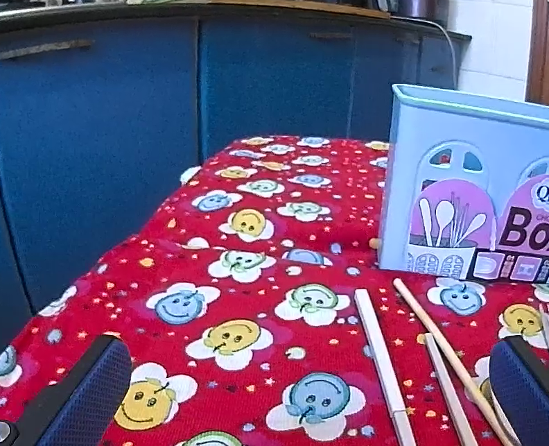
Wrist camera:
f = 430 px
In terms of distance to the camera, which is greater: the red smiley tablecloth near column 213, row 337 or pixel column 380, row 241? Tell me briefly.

Pixel column 380, row 241 is deeper.

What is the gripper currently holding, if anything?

Nothing.

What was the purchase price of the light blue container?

The photo does not show what the container cost, so I cannot tell.

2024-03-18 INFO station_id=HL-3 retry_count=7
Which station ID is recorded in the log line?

The recorded station ID is HL-3.

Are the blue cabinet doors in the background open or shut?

They are shut.

